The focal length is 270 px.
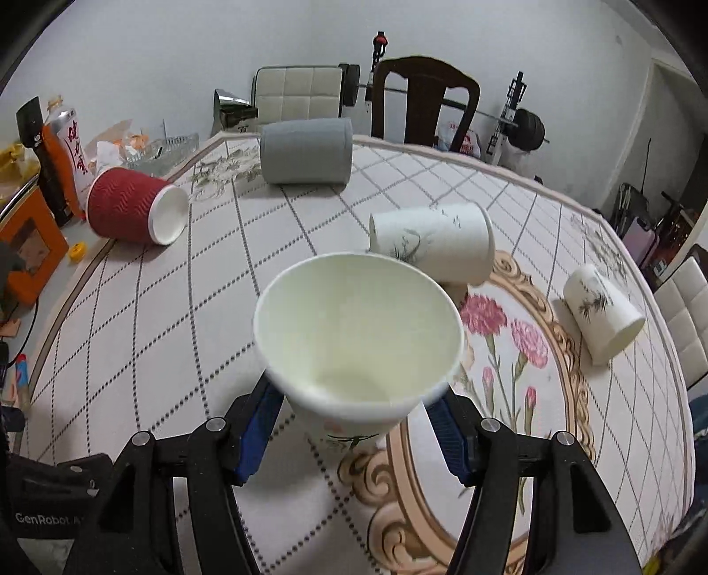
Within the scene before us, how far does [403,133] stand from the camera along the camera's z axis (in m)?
1.874

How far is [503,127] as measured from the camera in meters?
1.487

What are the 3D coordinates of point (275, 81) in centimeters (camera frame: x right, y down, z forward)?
(-34.2, -97.9, 89.0)

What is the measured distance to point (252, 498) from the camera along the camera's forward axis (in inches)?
4.68

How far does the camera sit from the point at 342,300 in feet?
0.395

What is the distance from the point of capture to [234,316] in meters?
0.194

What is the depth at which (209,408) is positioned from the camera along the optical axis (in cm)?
14.9

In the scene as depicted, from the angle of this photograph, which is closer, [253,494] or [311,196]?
[253,494]

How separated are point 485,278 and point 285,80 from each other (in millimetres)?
1246

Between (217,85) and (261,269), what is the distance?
97.6 cm

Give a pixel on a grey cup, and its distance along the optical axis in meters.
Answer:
(305, 151), 0.264 meters

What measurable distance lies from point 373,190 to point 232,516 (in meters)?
0.339

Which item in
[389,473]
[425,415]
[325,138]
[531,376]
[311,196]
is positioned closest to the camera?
[389,473]

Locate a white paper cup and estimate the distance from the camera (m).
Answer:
(359, 341), 0.127 m

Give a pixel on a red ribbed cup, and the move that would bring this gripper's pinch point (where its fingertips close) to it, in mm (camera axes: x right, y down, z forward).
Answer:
(133, 212), offset (-209, -120, 58)

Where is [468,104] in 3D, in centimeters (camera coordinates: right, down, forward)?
(46.9, -78.7, 81.3)

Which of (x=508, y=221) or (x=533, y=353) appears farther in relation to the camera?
(x=508, y=221)

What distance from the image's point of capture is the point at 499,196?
370mm

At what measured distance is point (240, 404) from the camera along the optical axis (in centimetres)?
8.1

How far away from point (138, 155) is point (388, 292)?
570 millimetres
